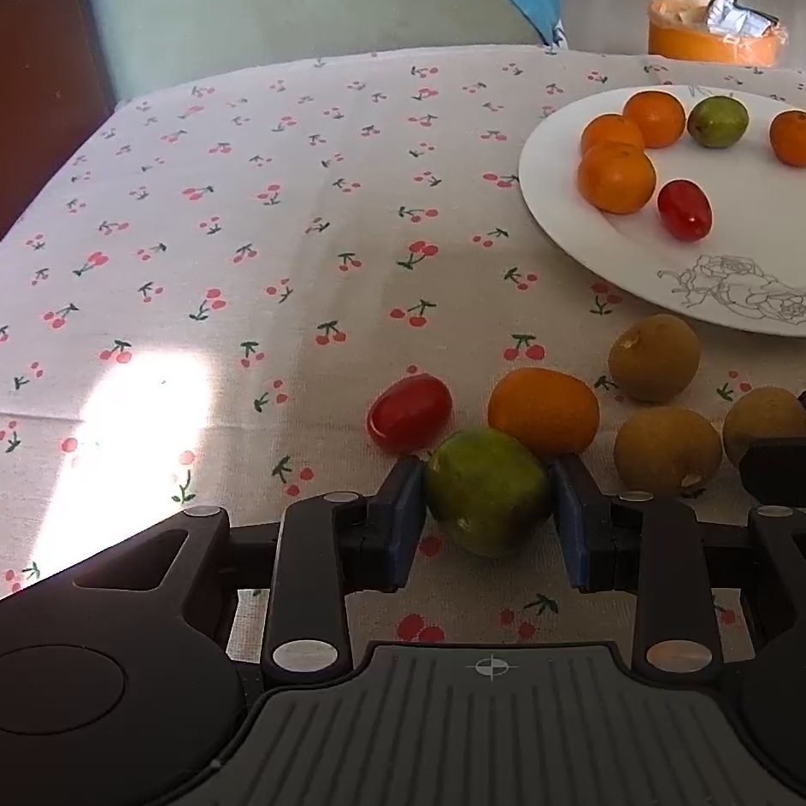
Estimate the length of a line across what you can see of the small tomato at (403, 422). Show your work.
Actual span ≈ 2.7 cm
Edges: (378, 448), (443, 383)
Apparent span = √((443 - 378)² + (448 - 383)²) = 92 px
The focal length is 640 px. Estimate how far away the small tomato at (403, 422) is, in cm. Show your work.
Depth = focal length × actual span / apparent span = 640 × 2.7 / 92 = 18.8 cm
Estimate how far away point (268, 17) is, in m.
0.376
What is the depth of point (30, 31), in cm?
28.0
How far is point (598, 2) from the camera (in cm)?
161.3
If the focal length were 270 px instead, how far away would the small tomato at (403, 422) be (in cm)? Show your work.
Depth = focal length × actual span / apparent span = 270 × 2.7 / 92 = 7.9 cm
